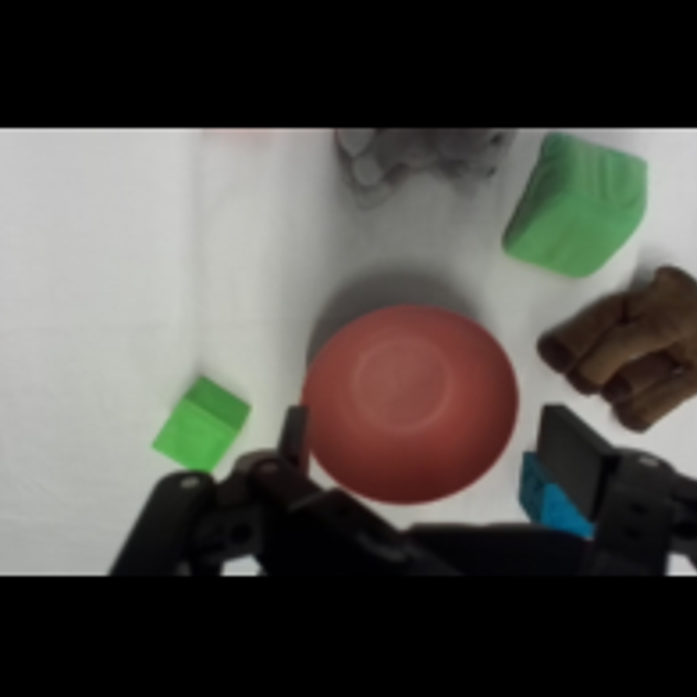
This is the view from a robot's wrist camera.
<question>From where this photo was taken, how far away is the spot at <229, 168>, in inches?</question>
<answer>14.0</answer>
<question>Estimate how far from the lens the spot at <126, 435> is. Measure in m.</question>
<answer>0.426</answer>
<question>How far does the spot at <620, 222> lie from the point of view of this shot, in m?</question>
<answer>0.316</answer>
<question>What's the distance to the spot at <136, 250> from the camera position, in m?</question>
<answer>0.375</answer>
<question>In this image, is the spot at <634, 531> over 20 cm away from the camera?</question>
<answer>no</answer>
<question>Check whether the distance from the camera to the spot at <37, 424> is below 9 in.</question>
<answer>no</answer>
